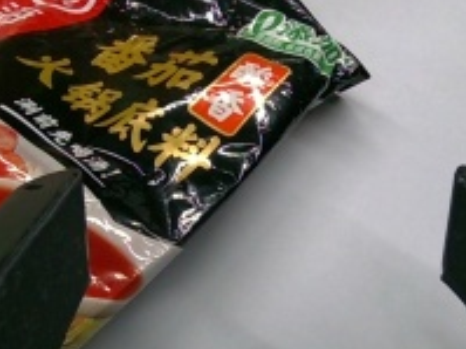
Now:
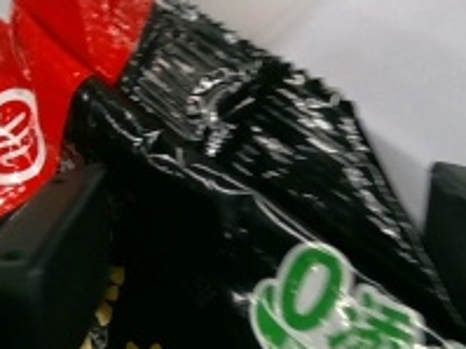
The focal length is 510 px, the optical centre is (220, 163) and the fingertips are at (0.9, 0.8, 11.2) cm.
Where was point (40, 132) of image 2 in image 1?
out of view
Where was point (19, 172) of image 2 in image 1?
[75, 9]
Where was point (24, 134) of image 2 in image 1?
out of view
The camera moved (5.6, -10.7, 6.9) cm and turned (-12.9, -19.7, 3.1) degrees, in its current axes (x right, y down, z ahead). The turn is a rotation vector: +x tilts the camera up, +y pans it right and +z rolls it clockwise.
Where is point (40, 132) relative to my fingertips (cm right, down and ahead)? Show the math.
Match in image 1: out of view, so can't triangulate
Estimated depth: about 12.1 cm
Right of the camera = (x - centre x) * depth / focal length = (40 - 220) * 12.1 / 510 = -4.3 cm
Down from the camera = (y - centre y) * depth / focal length = (132 - 163) * 12.1 / 510 = -0.7 cm
From the fingertips = (right, down, depth) - fingertips = (-4.3, -0.7, 12.1) - (0.9, 0.8, 11.2) = (-5.2, -1.5, 0.9) cm
Is that point where the fingertips would close? no
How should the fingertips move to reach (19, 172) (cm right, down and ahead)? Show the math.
Match in image 1: (75, 9)
Lens distortion: small
Corrected for the turn = (75, 9) rotated by (12.9, 19.7, -3.1) degrees = (238, -115)
Shift in y = -115 - 172 = -287 px
Pixels from centre = -115 - 163 = -278 px
Depth = (focal length * move down - pixels from centre * move ahead) / shift = (510 * (-10.7) - (-278) * 6.9) / (-287) = (-5457 - (-1918.2)) / (-287) = -3538.8 / (-287) = 12.3 cm
Right of the camera = (x - centre x) * depth / focal length = (19 - 220) * 12.3 / 510 = -4.8 cm
Down from the camera = (y - centre y) * depth / focal length = (172 - 163) * 12.3 / 510 = 0.2 cm
From the fingertips = (right, down, depth) - fingertips = (-4.8, 0.2, 12.3) - (0.9, 0.8, 11.2) = (-5.7, -0.6, 1.1) cm
Is that point where the fingertips would close? no
